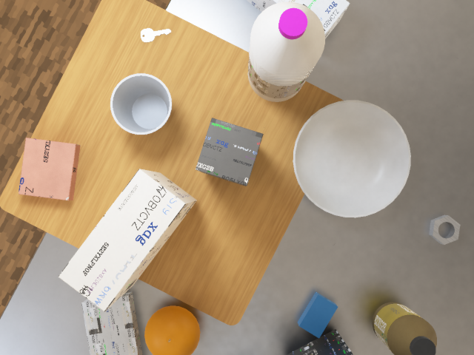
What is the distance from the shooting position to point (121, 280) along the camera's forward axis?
2.577 ft

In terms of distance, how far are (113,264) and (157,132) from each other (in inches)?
10.94

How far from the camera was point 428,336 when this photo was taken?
0.855 m

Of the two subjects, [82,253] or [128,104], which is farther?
[128,104]

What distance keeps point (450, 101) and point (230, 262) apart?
416mm

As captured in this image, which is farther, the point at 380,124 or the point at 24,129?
the point at 24,129

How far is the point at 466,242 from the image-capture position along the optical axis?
0.998 m

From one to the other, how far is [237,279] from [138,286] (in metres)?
0.152

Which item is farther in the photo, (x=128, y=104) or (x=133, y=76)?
(x=128, y=104)

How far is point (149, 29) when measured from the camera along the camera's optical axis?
1001 mm

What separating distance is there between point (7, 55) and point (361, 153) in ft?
3.675

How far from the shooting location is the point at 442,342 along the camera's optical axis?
99.6 centimetres

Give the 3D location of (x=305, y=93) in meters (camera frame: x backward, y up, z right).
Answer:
(-1.002, 0.129, 0.105)

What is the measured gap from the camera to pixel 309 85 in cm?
100.2

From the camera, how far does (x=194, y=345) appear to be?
942 millimetres

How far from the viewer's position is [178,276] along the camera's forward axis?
998 mm

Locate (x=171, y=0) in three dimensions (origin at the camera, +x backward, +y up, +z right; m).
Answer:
(-1.006, 0.272, -0.101)
